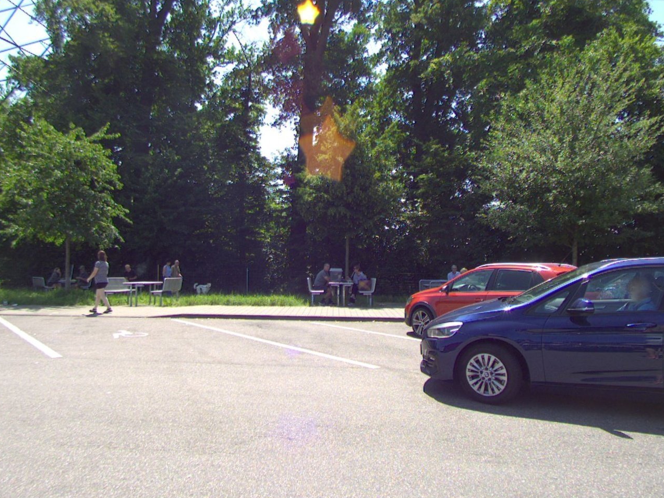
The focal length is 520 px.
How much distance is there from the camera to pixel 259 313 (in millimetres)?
13044

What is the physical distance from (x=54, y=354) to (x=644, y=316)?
7.75m

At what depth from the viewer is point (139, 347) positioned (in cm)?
840

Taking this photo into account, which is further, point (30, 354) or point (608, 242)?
point (608, 242)

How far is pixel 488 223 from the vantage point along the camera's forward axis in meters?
24.3

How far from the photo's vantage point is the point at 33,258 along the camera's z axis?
2853cm

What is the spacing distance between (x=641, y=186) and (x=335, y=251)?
42.6 ft

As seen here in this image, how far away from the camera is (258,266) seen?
92.0 feet

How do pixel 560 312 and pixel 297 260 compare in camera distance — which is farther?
pixel 297 260

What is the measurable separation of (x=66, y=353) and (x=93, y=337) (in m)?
1.68

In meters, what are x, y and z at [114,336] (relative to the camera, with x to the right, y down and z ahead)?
(-4.17, 1.61, 9.58)

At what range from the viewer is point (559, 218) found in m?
18.0

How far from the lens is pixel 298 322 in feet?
40.6

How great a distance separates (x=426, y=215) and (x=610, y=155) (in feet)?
30.3

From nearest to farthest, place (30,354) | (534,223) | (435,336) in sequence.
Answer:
(435,336) → (30,354) → (534,223)

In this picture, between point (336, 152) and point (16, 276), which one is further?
point (16, 276)

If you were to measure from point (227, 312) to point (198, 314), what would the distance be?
750mm

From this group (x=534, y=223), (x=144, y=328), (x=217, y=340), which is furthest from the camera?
(x=534, y=223)

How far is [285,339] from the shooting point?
9.82 m

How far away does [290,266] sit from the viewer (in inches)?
1061

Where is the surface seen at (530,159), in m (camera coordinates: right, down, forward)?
(6.28, -2.74, 17.20)

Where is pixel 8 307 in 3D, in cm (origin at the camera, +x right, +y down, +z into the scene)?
(-958, 166, 1453)

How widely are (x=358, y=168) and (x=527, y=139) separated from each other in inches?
235
